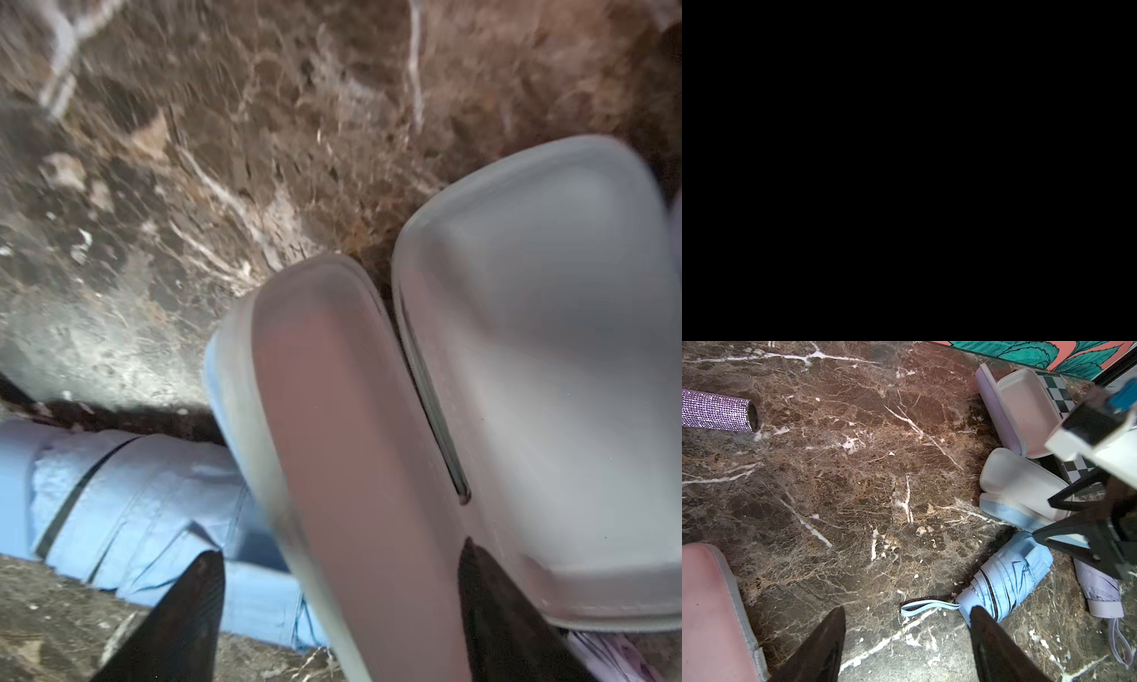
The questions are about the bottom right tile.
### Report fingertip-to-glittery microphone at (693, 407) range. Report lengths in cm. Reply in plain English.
The gap is 30.2 cm.

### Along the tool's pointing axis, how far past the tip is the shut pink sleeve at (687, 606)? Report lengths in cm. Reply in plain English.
The shut pink sleeve at (687, 606) is 4.4 cm ahead.

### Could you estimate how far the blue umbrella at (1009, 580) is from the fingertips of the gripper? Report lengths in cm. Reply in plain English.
I estimate 21.9 cm.

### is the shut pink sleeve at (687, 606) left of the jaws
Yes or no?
yes

